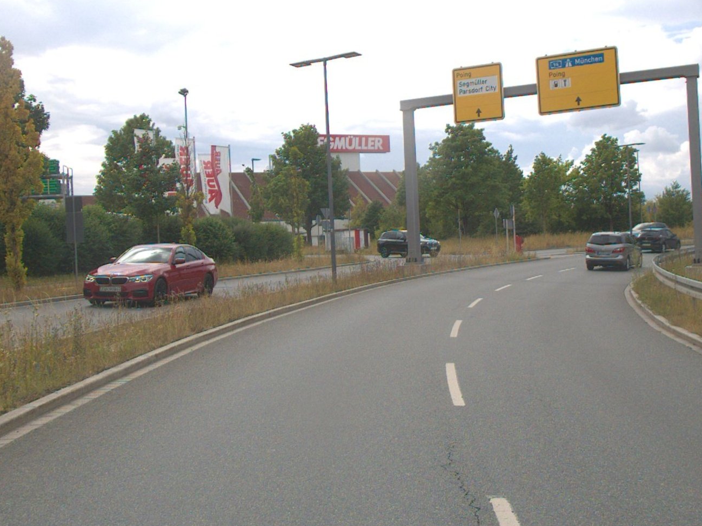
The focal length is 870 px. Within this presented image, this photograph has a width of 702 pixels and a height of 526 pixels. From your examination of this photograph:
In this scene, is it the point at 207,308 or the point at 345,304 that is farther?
the point at 345,304

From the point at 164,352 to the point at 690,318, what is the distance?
9.21 meters

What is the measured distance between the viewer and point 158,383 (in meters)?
9.42

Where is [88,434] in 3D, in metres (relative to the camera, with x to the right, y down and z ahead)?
(-2.08, 1.29, 6.97)

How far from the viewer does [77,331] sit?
10835 millimetres

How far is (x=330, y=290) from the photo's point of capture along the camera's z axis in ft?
81.2

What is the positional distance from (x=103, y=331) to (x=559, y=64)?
2449 cm

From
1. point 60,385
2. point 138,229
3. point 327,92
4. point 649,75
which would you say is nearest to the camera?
point 60,385

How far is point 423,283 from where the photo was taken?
94.3ft

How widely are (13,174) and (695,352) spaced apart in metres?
18.6

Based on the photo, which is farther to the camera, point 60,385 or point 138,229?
point 138,229

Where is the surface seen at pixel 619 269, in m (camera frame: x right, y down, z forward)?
(11.55, 0.25, 37.51)

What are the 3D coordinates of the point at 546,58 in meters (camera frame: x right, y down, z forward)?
(7.35, -7.34, 32.58)

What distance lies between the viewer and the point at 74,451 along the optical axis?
21.2ft

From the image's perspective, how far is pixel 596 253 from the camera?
120 ft

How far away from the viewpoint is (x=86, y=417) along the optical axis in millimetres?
7654

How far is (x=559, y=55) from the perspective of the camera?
32.4m

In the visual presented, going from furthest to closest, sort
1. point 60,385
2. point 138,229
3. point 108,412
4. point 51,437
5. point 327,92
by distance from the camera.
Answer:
point 138,229
point 327,92
point 60,385
point 108,412
point 51,437

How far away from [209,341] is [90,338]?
1.93 m

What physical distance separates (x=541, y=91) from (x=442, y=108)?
12.5 feet

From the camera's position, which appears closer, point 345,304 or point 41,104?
point 345,304

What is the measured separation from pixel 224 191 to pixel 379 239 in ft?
54.3

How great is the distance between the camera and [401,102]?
116ft
